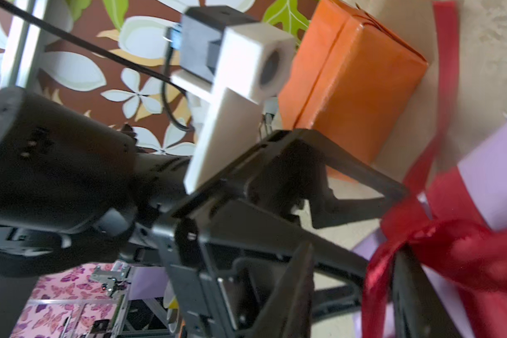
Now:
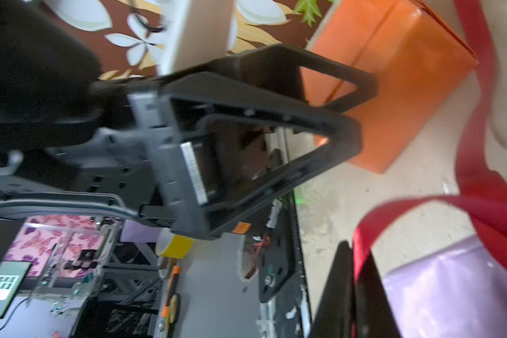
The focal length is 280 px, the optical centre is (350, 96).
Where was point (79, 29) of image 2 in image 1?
[76, 90]
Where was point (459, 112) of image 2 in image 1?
[418, 112]
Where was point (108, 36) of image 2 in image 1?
[104, 93]
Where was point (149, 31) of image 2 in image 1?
[142, 83]
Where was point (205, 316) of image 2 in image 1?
out of view
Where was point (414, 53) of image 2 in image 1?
[366, 63]
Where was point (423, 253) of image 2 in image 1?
hidden
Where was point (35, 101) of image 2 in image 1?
moved
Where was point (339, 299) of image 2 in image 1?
on the gripper
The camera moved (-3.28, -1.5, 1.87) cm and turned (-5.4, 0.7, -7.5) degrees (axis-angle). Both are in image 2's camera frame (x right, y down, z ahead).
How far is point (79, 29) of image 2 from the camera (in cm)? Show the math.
Match in image 1: (76, 90)
Lens distortion: small
Without the rotation = (76, 90) rotated by (5.4, -0.7, 7.5) degrees = (71, 26)
Shift in x = 71 - 79 = -8 px, too small to triangulate
Estimated depth ~ 47.7 cm
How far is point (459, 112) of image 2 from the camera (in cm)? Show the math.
Match in image 1: (418, 112)
Lens distortion: small
Without the rotation = (418, 112) rotated by (5.4, -0.7, 7.5) degrees = (413, 94)
Shift in x = 413 - 459 = -46 px
Pixels from centre = 413 - 350 = 63 px
Depth = (focal length * move right - pixels from centre * move ahead) / shift = (280 * (-3.28) - 63 * 1.87) / (-46) = (-918.4 - 117.81) / (-46) = -1036.21 / (-46) = 22.5 cm
